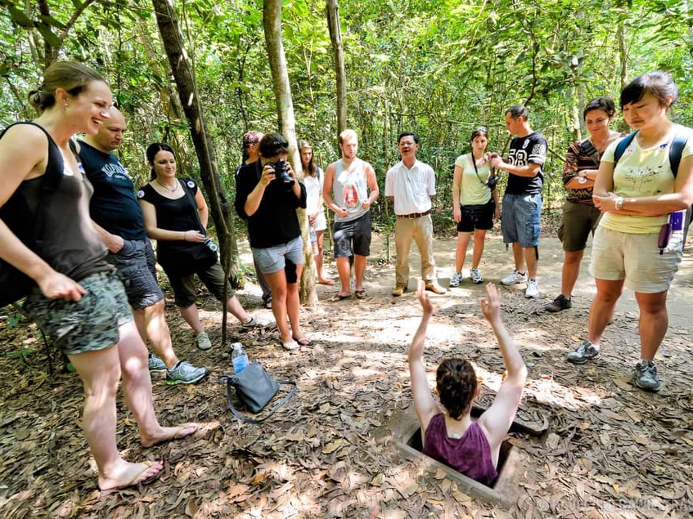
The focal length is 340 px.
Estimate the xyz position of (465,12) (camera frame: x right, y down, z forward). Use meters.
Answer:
(2.02, -4.17, 5.72)

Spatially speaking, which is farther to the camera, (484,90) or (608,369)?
(484,90)

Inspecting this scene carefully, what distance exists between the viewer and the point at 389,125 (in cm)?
997

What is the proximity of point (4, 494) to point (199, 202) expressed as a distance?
2557 mm

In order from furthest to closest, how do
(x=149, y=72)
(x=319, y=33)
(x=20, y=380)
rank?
(x=319, y=33) → (x=149, y=72) → (x=20, y=380)

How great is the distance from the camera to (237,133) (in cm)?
1119

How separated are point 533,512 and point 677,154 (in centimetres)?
234

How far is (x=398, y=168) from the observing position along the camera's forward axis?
4.74 m

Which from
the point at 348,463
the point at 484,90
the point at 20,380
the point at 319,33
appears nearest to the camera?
the point at 348,463

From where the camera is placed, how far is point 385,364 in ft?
9.99

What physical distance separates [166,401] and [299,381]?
1.04 m

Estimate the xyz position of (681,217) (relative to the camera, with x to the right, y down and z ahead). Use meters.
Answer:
(2.24, -0.28, 2.21)

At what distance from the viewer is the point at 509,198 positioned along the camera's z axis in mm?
4445

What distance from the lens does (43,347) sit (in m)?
4.01

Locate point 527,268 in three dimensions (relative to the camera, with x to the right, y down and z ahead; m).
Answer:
(2.43, 0.12, 4.52)

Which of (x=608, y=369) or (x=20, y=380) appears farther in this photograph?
(x=20, y=380)

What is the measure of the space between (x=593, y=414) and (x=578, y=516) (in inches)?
33.0

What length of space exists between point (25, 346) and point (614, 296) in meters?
6.19

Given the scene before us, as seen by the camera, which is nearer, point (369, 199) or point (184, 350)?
point (184, 350)

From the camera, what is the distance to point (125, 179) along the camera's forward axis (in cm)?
279

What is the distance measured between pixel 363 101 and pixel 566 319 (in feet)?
23.0

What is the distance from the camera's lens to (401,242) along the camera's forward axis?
193 inches

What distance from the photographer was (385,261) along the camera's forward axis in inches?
279
